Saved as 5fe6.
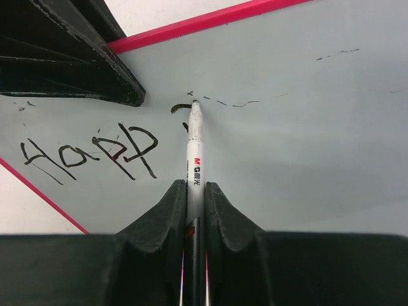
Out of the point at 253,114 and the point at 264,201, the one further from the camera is the point at 264,201.
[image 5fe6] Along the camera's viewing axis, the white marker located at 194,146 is 5.9 inches out.
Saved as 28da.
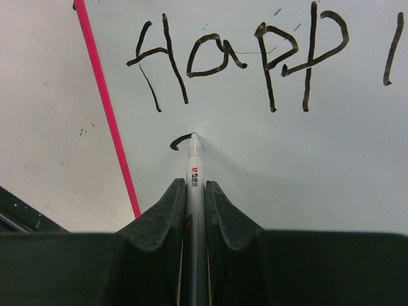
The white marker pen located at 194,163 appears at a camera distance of 6.0 inches.
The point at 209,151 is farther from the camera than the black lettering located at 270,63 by 1.3 inches.
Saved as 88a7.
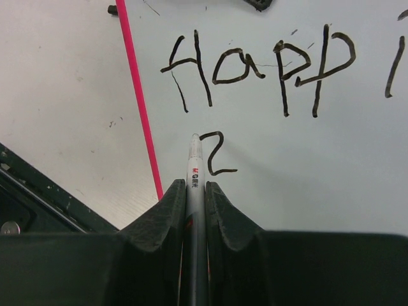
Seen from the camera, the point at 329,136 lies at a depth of 7.8 inches.
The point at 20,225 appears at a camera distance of 14.3 inches.
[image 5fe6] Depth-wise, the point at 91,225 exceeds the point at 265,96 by 5.4 inches.
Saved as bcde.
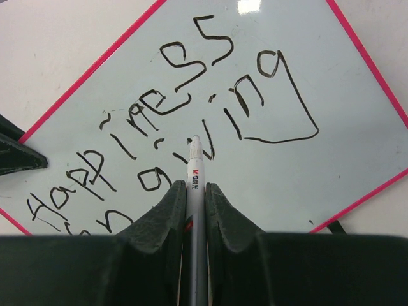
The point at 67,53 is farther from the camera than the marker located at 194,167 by 17.3 inches.
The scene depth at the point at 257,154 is 11.2 inches.
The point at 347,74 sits 9.8 inches from the camera.
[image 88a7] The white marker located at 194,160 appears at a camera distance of 6.1 inches.
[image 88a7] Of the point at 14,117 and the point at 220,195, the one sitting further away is the point at 14,117.
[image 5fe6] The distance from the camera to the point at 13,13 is 4.5 inches.
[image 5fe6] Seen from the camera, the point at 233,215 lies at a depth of 3.7 inches.
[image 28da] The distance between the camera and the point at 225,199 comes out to 4.4 inches.
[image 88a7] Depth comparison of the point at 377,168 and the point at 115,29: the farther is the point at 115,29.
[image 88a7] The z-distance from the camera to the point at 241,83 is 7.4 inches.
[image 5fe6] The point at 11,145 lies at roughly 8.4 inches from the camera.
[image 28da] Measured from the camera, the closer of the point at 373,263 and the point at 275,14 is the point at 373,263.
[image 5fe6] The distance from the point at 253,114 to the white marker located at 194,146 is 1.8 inches.
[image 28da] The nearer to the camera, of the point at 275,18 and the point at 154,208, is the point at 154,208.
